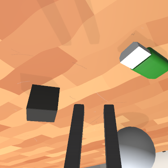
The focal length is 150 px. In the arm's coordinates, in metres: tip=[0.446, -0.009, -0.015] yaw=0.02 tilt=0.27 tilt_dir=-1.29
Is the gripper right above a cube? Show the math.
Cube: pixel (42, 103)
Spot straight below the gripper: (91, 66)
Error right in the picture ≈ -0.048 m
Error up in the picture ≈ -0.028 m
Picture right, in the arm's axes = (cos(yaw), sin(yaw)) = (cos(0.02), sin(0.02)) = (1.000, 0.020)
Picture up, in the arm's axes = (-sin(yaw), cos(yaw)) = (-0.020, 1.000)
Move = error right × picture right + error up × picture up = -0.048 × (1.000, 0.020) + (-0.028) × (-0.020, 1.000) = (-0.047, -0.029) m
Goal = tip + move = (0.446, -0.009) + (-0.047, -0.029) = (0.399, -0.038) m
Distance to move = √((-0.047)² + (-0.029)²) = 0.055 m
Lined up (within 0.02 m)? 0.055 ≥ 0.02, so no
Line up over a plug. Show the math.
Plug: pixel (144, 61)
Spot straight below the gripper: (91, 66)
Error right in the picture ≈ 0.044 m
Error up in the picture ≈ 0.017 m
Picture right, in the arm's axes = (cos(yaw), sin(yaw)) = (cos(0.02), sin(0.02)) = (1.000, 0.020)
Picture up, in the arm's axes = (-sin(yaw), cos(yaw)) = (-0.020, 1.000)
Move = error right × picture right + error up × picture up = 0.044 × (1.000, 0.020) + 0.017 × (-0.020, 1.000) = (0.044, 0.018) m
Goal = tip + move = (0.446, -0.009) + (0.044, 0.018) = (0.490, 0.009) m
Distance to move = √(0.044² + 0.018²) = 0.048 m
Lined up already (within 0.02 m)? 0.048 ≥ 0.02, so no
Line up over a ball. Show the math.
Ball: pixel (135, 151)
Spot straight below the gripper: (91, 66)
Error right in the picture ≈ 0.061 m
Error up in the picture ≈ -0.131 m
Picture right, in the arm's axes = (cos(yaw), sin(yaw)) = (cos(0.02), sin(0.02)) = (1.000, 0.020)
Picture up, in the arm's axes = (-sin(yaw), cos(yaw)) = (-0.020, 1.000)
Move = error right × picture right + error up × picture up = 0.061 × (1.000, 0.020) + (-0.131) × (-0.020, 1.000) = (0.064, -0.130) m
Goal = tip + move = (0.446, -0.009) + (0.064, -0.130) = (0.510, -0.139) m
Distance to move = √(0.064² + (-0.130)²) = 0.145 m
Lined up already (within 0.02 m)? 0.145 ≥ 0.02, so no
